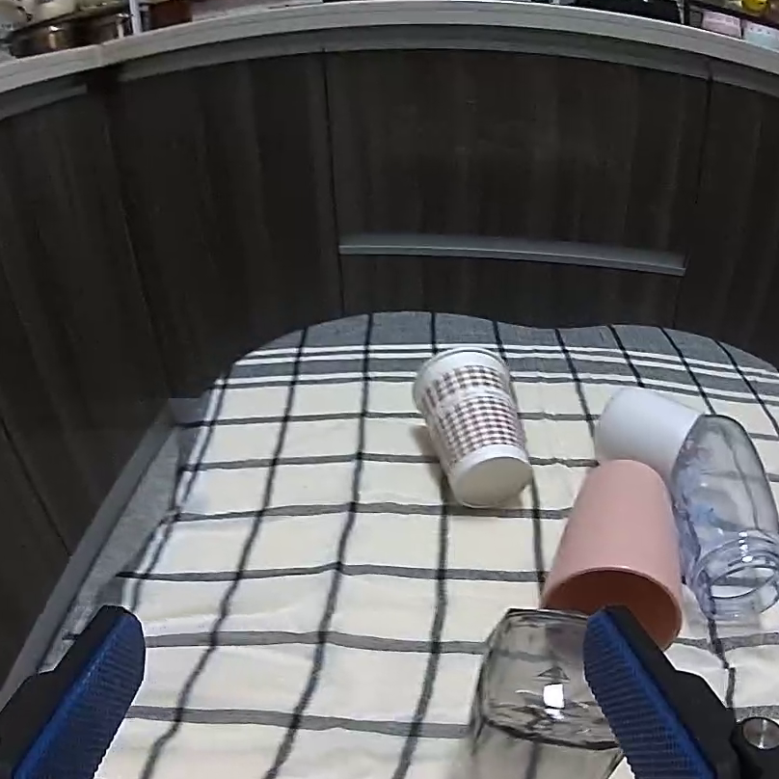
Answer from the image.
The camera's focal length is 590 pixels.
- From this photo, how wide is the patterned paper cup at 464,394?
- 5.8 cm
- Give me the direct distance from the patterned paper cup at 464,394 to the pink cup at 619,555.
- 16.4 cm
- How far does the patterned paper cup at 464,394 extend at its longest?
- 11.1 cm
- Compare the patterned paper cup at 464,394 with the pink cup at 619,555: which one is closer to the camera?
- the pink cup
